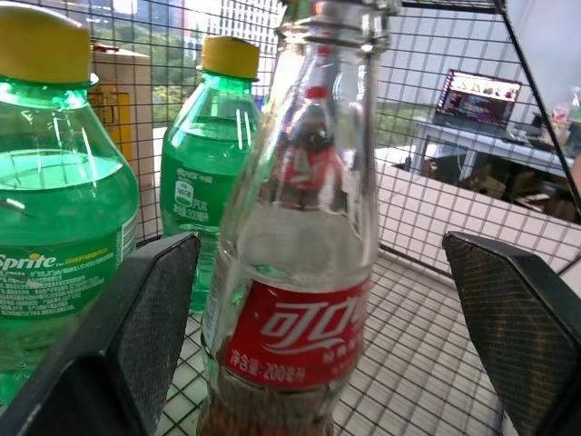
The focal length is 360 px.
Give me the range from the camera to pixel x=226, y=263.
~9.2 cm
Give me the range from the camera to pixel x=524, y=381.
~6.7 cm
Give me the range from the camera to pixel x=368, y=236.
~9.2 cm
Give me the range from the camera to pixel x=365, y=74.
~8.3 cm
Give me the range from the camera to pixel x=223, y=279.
~9.5 cm
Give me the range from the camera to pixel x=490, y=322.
~7.7 cm
